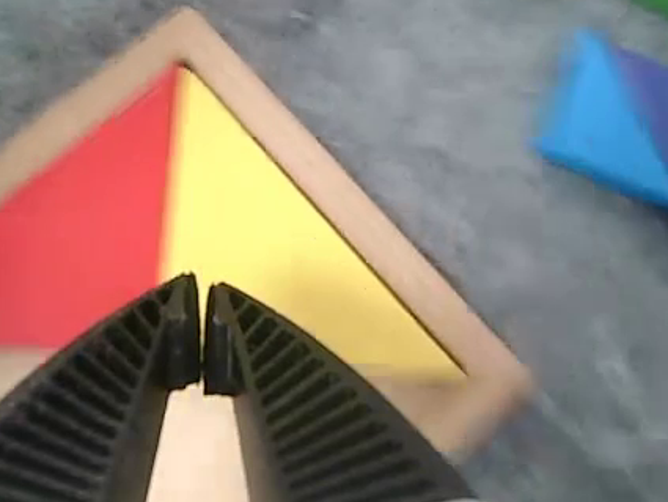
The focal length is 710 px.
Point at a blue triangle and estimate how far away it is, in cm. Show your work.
Pixel: (594, 132)
Endpoints: (545, 158), (637, 113)
Size in pixels = √((637 − 545)² + (158 − 113)²) = 102 px
Actual size ≈ 2.5 cm
Distance = focal length × actual size / size in pixels = 710 × 2.5 / 102 = 17.4 cm
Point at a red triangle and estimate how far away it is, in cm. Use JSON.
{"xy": [68, 251], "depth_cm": 16.4}
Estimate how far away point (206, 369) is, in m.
0.121
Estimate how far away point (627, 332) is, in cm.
17.6
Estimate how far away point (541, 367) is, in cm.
17.3
